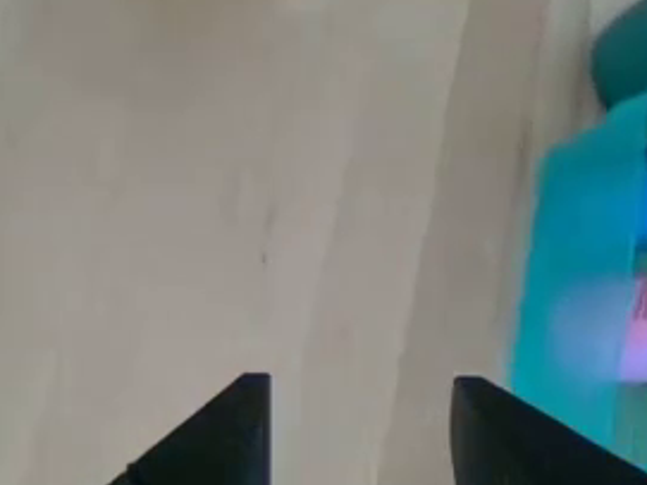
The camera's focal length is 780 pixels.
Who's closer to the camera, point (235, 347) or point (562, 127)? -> Point (235, 347).
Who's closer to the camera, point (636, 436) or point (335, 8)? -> Point (335, 8).
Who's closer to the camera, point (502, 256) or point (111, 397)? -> Point (111, 397).
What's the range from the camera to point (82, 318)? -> About 26.9 cm.
